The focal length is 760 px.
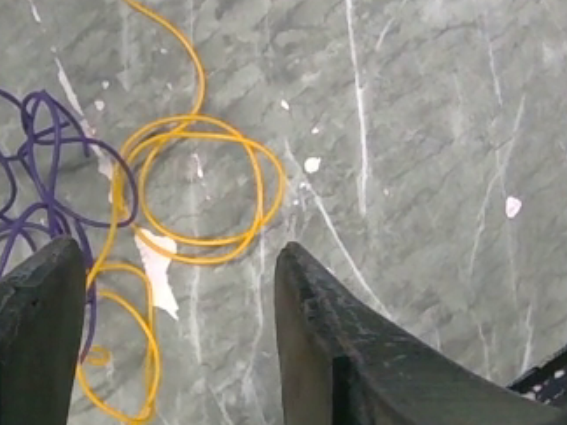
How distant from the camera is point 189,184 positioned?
0.314 meters

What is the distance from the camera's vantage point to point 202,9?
319 mm

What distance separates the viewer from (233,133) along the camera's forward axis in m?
0.321

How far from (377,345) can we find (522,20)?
12.96 inches

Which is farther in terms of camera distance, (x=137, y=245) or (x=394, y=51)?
(x=394, y=51)

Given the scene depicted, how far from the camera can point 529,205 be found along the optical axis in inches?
14.98

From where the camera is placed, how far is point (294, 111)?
334mm

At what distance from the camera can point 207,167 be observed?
317 millimetres

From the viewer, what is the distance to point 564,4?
396 millimetres

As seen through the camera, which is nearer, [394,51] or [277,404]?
[277,404]

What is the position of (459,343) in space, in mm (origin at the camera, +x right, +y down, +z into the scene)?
(79, 60, 361)

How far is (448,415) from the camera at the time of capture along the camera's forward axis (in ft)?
0.227

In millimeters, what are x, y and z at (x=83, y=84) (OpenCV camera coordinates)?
(-82, -52, 298)

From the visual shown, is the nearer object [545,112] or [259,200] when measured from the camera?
[259,200]

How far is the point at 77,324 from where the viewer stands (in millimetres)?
143

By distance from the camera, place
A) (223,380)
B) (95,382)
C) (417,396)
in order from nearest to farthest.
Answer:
(417,396) < (95,382) < (223,380)

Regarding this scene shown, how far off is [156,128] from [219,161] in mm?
30

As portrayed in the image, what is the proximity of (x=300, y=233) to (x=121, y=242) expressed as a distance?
78mm

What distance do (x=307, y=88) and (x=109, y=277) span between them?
0.120m

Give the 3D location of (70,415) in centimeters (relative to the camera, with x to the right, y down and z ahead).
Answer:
(-8.3, 7.8, 29.1)

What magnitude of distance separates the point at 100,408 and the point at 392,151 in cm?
17.0

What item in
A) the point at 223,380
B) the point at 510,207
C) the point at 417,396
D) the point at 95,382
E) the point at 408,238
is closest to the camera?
the point at 417,396

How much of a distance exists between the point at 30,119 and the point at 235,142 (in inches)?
3.38
